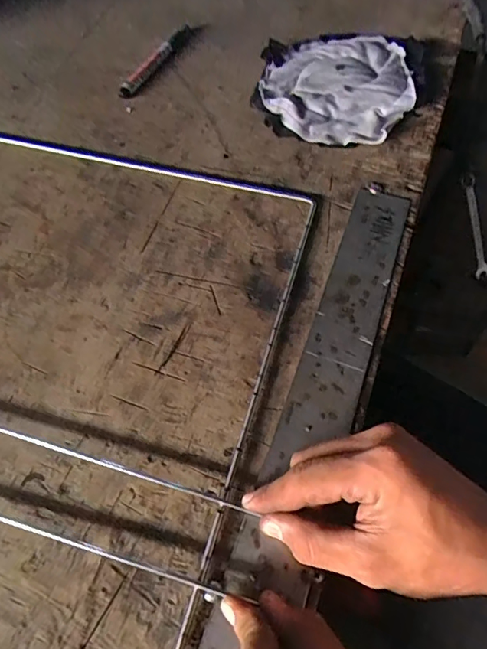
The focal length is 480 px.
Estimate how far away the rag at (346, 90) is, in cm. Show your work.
Edges: (256, 92), (416, 93)
True size across the line of sight ≈ 15.8 cm
Apparent size = √((416 − 256)² + (93 − 92)²) = 160 px
Distance = focal length × true size / apparent size = 480 × 15.8 / 160 = 47.4 cm
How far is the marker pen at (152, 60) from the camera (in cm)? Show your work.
Edges: (121, 96), (189, 27)
True size across the line of sight ≈ 10.3 cm
Apparent size = √((189 − 121)² + (96 − 27)²) = 97 px
Distance = focal length × true size / apparent size = 480 × 10.3 / 97 = 51.0 cm
